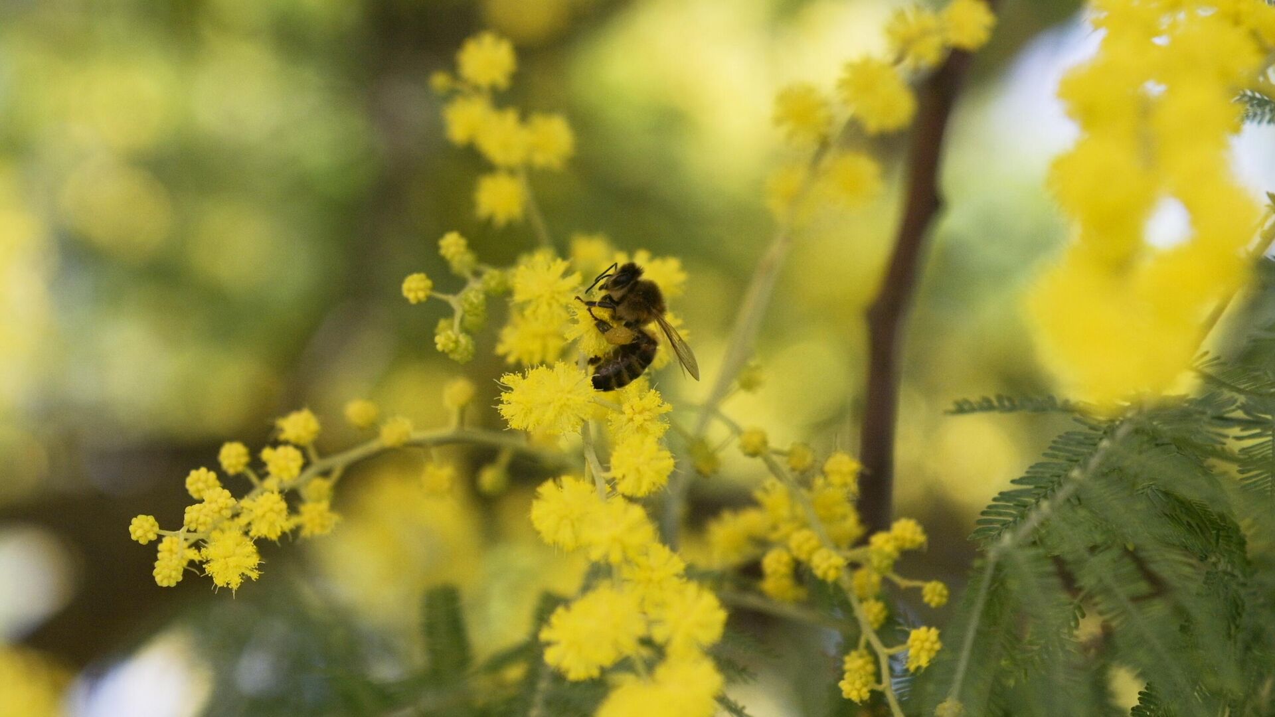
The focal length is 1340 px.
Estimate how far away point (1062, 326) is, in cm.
10.2
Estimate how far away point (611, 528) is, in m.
0.111
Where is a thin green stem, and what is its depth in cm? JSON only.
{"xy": [745, 333], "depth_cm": 15.8}
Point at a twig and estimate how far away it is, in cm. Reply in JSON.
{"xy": [902, 293], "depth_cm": 16.8}
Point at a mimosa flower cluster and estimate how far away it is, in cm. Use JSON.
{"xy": [279, 491], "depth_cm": 13.5}
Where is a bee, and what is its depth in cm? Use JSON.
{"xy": [631, 326], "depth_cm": 13.5}
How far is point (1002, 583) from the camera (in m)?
0.121
